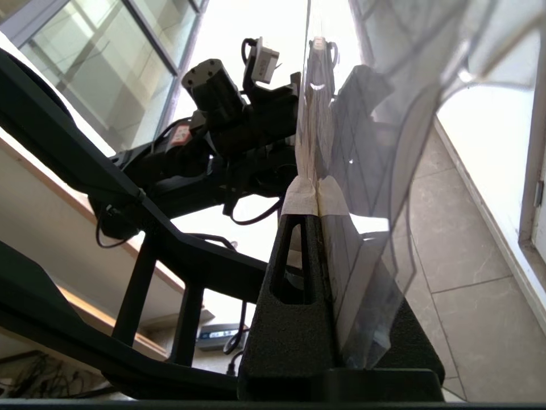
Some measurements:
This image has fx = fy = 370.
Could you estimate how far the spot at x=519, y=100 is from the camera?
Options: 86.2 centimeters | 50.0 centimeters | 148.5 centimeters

86.2 centimeters

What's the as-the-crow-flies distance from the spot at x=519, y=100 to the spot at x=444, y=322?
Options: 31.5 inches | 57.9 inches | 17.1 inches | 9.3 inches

31.5 inches

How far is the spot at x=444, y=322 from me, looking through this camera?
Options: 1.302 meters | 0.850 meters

1.302 meters

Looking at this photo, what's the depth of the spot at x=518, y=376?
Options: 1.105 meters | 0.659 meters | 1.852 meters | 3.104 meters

1.105 meters

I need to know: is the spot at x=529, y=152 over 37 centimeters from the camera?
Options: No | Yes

Yes

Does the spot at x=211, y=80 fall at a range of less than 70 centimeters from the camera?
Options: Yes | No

Yes

